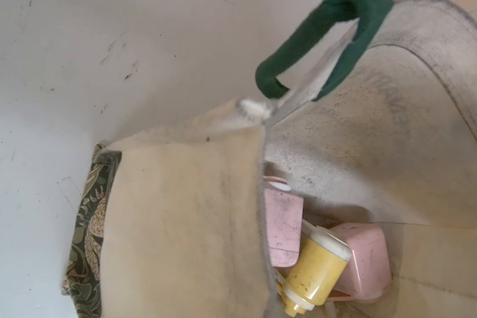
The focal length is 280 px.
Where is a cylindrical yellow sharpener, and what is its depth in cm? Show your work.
Pixel: (325, 254)
Endpoints: (301, 313), (329, 232)
Size in pixels = sqrt((329 - 301)^2 + (313 - 232)^2) = 86 px
True size ≈ 8.0 cm
Depth = focal length * true size / size in pixels = 280 * 8.0 / 86 = 26.0 cm
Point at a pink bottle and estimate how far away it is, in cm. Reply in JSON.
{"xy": [365, 279], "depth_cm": 31.4}
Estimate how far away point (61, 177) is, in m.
0.255
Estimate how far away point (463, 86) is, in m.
0.182
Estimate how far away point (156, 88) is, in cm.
29.5
